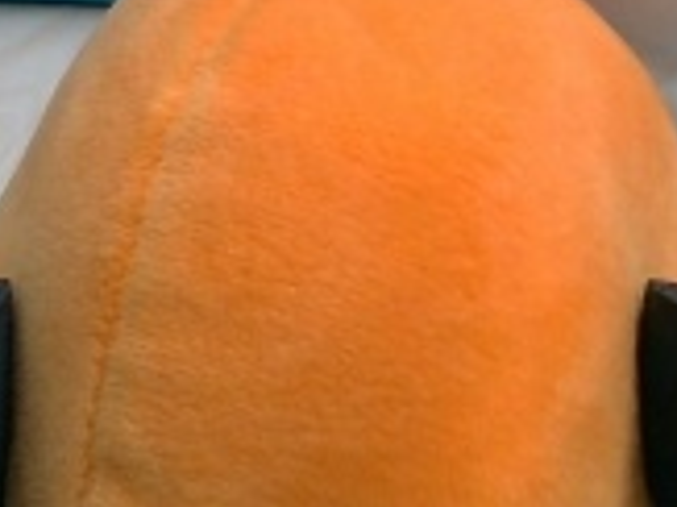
(1) distance from camera to the spot at pixel (458, 338)?
Solution: ~8.0 centimetres.
(2) In this picture, how far from the camera is the spot at pixel (222, 380)?
Solution: ~7.5 centimetres.
(3) Tell me the distance between the camera and the spot at pixel (242, 438).
Solution: ~7.5 centimetres.
(4) What depth does the camera see the spot at pixel (566, 301) at?
Solution: ~8.6 centimetres.
(5) From this vantage point, how far off is the spot at pixel (230, 255)?
Solution: ~7.7 centimetres.
